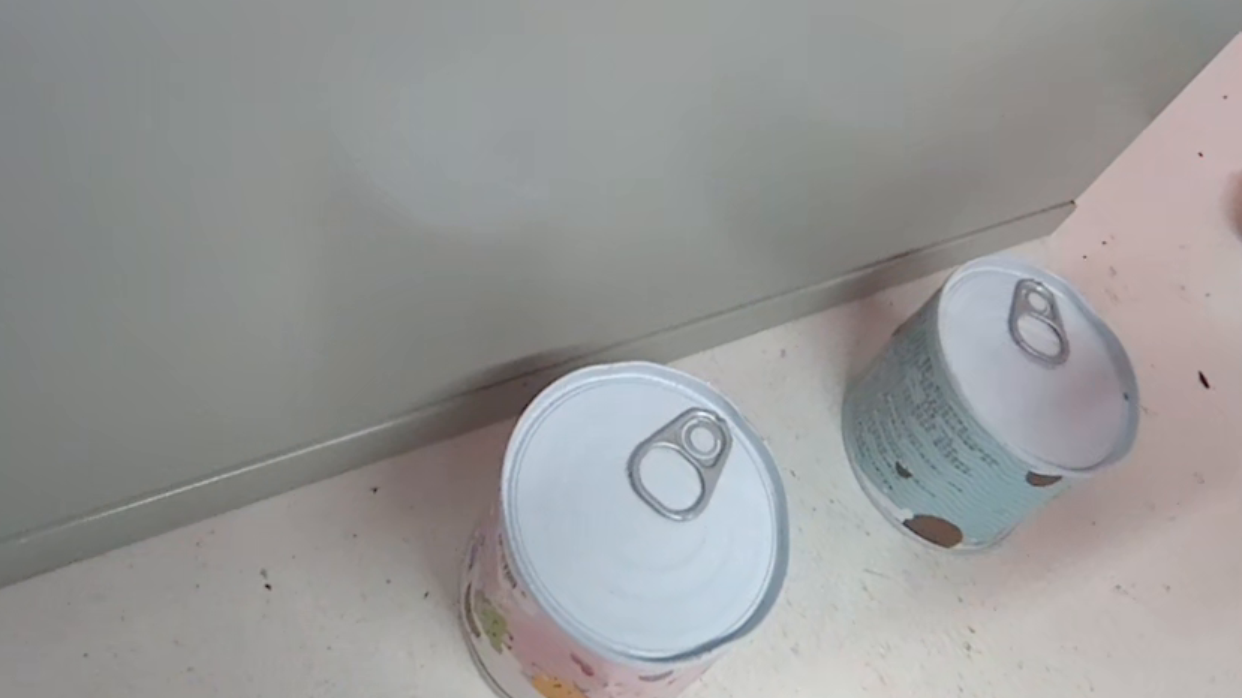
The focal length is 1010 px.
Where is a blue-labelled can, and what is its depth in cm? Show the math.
Pixel: (991, 423)
Opposite edges: (874, 502), (1098, 316)
Size in the image = √((1098 - 874)² + (502 - 316)²) = 291 px
Real size ≈ 9.5 cm
Distance = focal length × real size / size in the image = 1010 × 9.5 / 291 = 33.0 cm
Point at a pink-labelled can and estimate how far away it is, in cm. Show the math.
Pixel: (635, 550)
Opposite edges: (496, 510), (775, 601)
Size in the image = √((775 - 496)² + (601 - 510)²) = 293 px
Real size ≈ 7.1 cm
Distance = focal length × real size / size in the image = 1010 × 7.1 / 293 = 24.5 cm
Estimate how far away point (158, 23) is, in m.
0.140
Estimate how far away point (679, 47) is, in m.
0.204
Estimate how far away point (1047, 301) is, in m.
0.337
